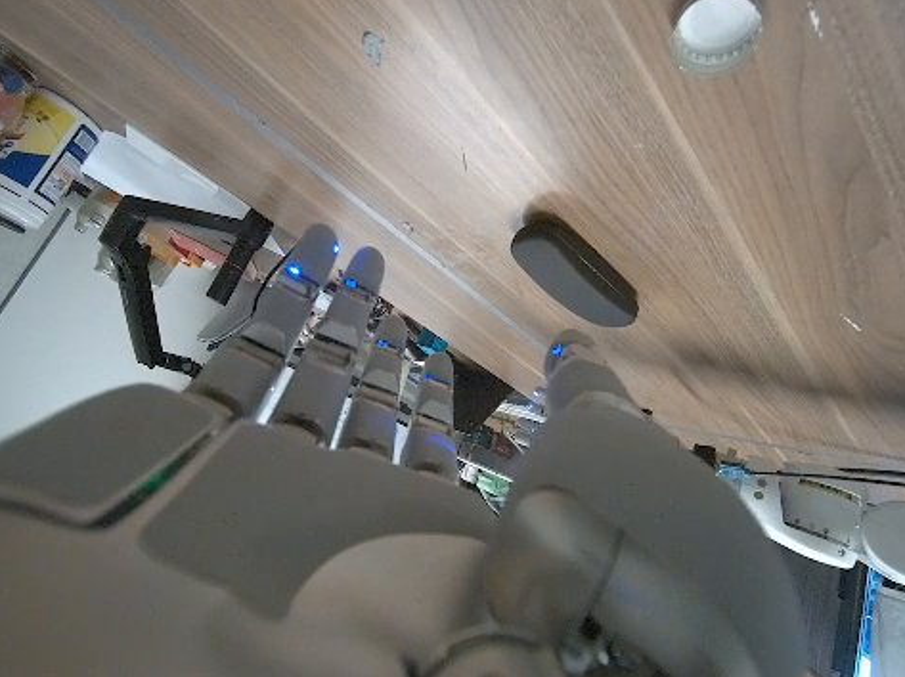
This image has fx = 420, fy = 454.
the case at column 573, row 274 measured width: 61 mm
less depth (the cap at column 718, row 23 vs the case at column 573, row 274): the cap
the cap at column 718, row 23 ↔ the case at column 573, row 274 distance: 219 mm
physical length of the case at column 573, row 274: 153 mm
